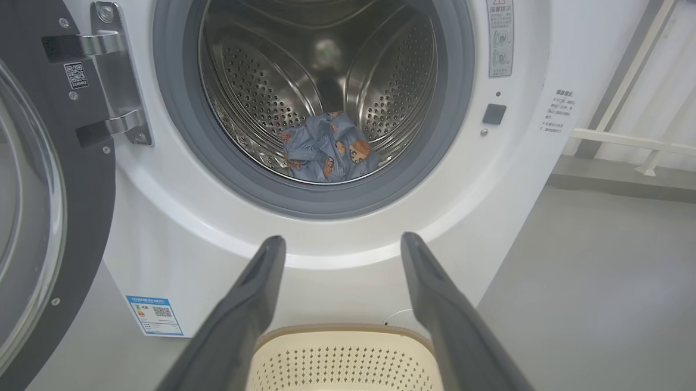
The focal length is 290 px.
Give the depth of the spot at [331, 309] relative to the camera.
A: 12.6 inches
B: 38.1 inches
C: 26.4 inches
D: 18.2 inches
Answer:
D: 18.2 inches
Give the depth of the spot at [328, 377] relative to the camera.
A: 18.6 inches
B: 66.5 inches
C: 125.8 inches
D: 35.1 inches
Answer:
A: 18.6 inches
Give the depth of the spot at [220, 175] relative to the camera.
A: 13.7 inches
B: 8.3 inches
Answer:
A: 13.7 inches
